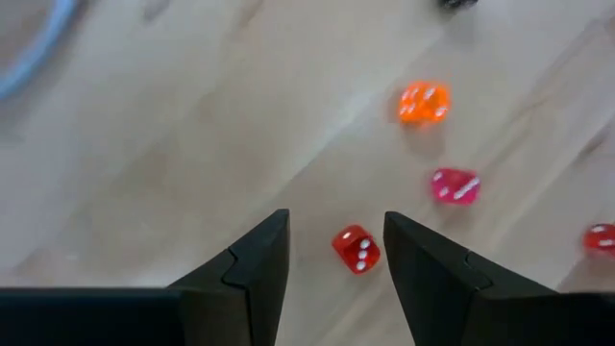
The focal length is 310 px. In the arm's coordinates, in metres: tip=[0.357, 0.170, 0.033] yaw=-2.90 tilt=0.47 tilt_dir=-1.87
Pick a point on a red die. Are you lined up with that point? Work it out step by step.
Red die: pixel (356, 249)
Spot straight below the gripper: (324, 224)
Error right in the image ≈ 0.011 m
Error up in the image ≈ -0.009 m
Image right, in the arm's axes = (cos(yaw), sin(yaw)) = (cos(-2.90), sin(-2.90)) = (-0.971, -0.239)
Image up, in the arm's axes = (-sin(yaw), cos(yaw)) = (0.239, -0.971)
Move = error right × image right + error up × image up = 0.011 × (-0.971, -0.239) + (-0.009) × (0.239, -0.971) = (-0.013, 0.006) m
New position = tip + move = (0.357, 0.170) + (-0.013, 0.006) = (0.344, 0.176) m
Distance to move = √((-0.013)² + 0.006²) = 0.014 m
Lined up (within 0.02 m)? 0.014 < 0.02, so yes
